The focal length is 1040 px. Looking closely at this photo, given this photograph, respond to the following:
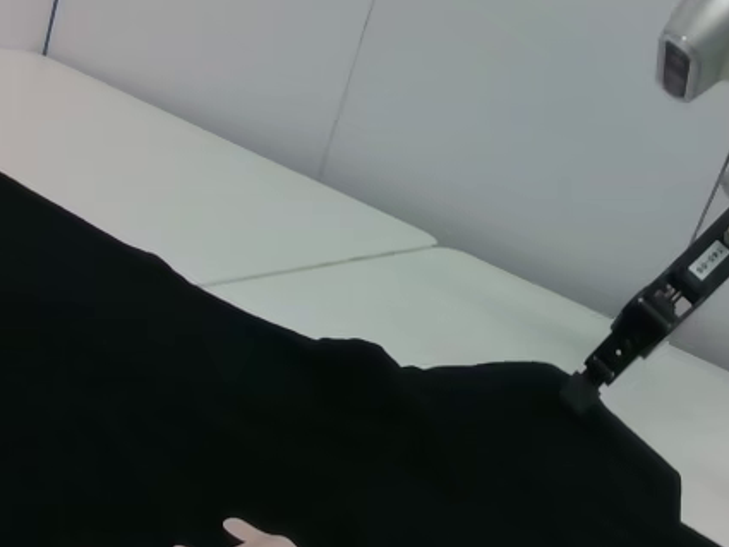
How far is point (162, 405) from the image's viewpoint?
19.82 inches

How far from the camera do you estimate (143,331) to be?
1.883 ft

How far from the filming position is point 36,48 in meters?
1.201

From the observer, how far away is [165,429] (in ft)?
1.585

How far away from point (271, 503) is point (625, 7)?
63.3cm

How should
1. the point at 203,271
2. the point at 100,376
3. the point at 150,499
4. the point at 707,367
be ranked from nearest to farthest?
the point at 150,499
the point at 100,376
the point at 203,271
the point at 707,367

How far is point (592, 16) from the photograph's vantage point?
0.933m

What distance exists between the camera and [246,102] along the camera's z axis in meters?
1.114

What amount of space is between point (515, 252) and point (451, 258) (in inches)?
2.88

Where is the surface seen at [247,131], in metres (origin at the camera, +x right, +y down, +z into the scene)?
(-0.125, -0.153, 1.119)

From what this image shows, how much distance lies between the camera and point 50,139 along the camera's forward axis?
900 mm

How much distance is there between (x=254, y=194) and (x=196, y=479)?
1.722ft

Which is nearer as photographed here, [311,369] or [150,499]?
[150,499]

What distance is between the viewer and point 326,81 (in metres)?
1.068

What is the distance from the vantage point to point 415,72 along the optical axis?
1.021 m

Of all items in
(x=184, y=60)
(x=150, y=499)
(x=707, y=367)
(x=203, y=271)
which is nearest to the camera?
(x=150, y=499)

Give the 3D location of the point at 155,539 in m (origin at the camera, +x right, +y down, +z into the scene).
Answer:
(-0.080, 0.102, 0.402)

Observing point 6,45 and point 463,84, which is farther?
point 6,45

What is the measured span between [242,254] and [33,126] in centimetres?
27.9

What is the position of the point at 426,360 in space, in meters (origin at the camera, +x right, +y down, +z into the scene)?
(0.040, 0.057, 0.680)

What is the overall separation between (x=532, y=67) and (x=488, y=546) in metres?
0.593

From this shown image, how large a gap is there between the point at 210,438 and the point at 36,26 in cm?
84.1

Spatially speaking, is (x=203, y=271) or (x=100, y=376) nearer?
(x=100, y=376)
